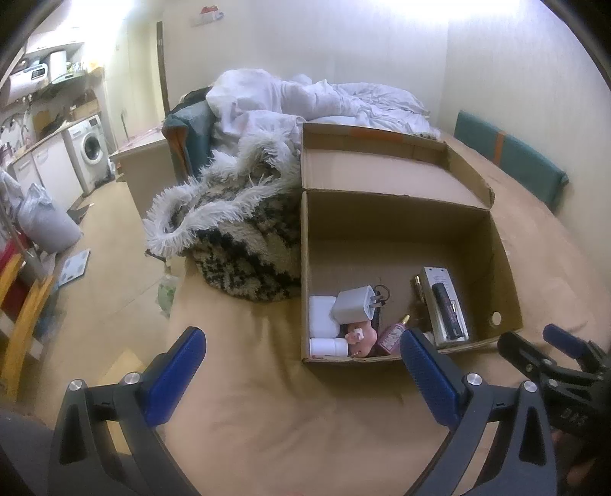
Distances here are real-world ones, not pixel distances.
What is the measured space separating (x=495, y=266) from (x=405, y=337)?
0.27 metres

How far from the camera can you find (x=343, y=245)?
34.3 cm

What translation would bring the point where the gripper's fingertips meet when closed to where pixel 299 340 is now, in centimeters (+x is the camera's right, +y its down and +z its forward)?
(-0.4, 6.5, 14.7)

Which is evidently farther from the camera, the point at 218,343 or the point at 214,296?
the point at 214,296

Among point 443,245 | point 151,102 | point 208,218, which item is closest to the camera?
point 208,218

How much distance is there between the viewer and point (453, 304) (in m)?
0.26

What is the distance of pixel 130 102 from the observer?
1933mm

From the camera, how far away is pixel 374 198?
264 millimetres

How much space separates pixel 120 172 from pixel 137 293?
6.510ft

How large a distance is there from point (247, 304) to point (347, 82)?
168.0 cm

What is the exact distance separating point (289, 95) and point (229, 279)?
0.78 m

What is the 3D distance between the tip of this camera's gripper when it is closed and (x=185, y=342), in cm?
6.6

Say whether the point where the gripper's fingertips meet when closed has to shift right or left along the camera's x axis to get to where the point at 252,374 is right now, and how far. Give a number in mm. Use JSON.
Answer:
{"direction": "left", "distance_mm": 57}

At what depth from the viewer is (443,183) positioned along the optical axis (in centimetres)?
30.8

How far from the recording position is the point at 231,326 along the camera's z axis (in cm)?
28.9

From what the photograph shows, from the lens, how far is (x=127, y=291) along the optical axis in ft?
2.87

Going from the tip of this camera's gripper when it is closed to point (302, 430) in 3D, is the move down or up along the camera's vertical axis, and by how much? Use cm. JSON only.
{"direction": "down", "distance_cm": 14.5}

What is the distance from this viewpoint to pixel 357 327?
26.2 cm

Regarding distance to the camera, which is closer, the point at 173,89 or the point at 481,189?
the point at 481,189

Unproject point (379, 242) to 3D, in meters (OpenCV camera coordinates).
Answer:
(0.119, -0.026, 0.347)

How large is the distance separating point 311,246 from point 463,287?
257 millimetres

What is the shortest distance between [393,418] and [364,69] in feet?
6.09

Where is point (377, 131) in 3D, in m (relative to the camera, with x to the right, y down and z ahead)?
(0.135, -0.229, 0.362)

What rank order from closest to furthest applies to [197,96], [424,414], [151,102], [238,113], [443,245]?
[424,414]
[443,245]
[238,113]
[197,96]
[151,102]

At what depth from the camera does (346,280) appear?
0.32 m

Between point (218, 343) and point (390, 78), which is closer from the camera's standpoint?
point (218, 343)

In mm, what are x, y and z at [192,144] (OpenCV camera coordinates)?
(-242, -252, 431)
